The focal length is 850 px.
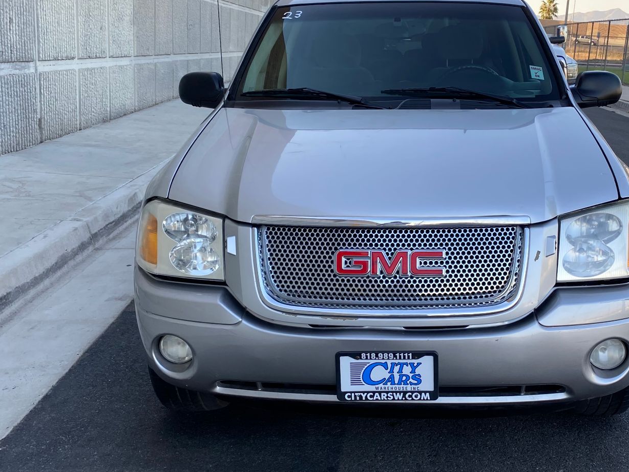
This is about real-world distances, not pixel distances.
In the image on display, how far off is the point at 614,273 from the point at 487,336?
0.51 meters

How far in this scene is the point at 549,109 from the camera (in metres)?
3.78

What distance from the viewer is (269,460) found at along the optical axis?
3.12 metres

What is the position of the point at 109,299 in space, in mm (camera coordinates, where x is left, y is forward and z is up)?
(1161, 4985, -358)

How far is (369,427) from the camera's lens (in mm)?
3386

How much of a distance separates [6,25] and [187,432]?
20.2 ft

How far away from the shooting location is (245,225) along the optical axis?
9.36ft

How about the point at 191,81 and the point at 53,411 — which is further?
the point at 191,81

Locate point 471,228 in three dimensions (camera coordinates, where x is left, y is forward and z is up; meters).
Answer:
(-0.51, 2.73, 0.02)

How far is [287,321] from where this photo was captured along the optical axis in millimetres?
2774

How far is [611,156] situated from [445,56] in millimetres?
1268

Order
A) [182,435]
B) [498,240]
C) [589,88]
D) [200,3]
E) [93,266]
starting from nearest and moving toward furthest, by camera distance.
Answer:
[498,240], [182,435], [589,88], [93,266], [200,3]

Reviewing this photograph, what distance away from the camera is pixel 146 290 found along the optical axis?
2.99 m

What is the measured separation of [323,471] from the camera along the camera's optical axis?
3.04 metres

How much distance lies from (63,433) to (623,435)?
2154 millimetres

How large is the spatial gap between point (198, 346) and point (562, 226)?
127 cm

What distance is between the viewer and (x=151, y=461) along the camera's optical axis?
10.2ft

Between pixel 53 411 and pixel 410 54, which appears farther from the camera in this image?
pixel 410 54

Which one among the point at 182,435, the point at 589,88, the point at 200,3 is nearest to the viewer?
the point at 182,435

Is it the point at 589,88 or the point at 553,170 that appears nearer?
the point at 553,170

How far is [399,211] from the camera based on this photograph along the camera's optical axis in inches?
108

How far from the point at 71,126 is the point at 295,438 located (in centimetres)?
771

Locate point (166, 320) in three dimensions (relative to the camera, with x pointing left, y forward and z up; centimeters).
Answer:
(49, 291, -28)
